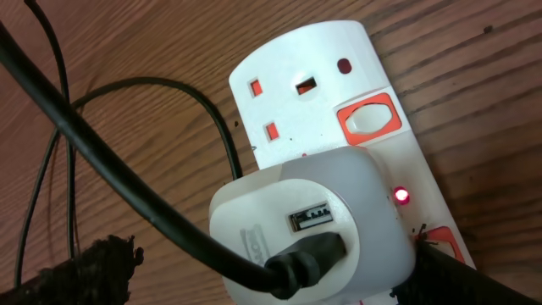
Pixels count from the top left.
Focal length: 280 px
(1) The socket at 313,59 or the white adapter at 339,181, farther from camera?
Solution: the socket
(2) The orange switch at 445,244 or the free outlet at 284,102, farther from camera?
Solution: the free outlet
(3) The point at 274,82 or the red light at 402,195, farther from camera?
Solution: the point at 274,82
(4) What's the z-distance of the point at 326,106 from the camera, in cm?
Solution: approx. 11.2 cm
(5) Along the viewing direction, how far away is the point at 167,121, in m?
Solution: approx. 0.190 m
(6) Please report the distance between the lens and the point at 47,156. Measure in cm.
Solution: approx. 25.3 cm
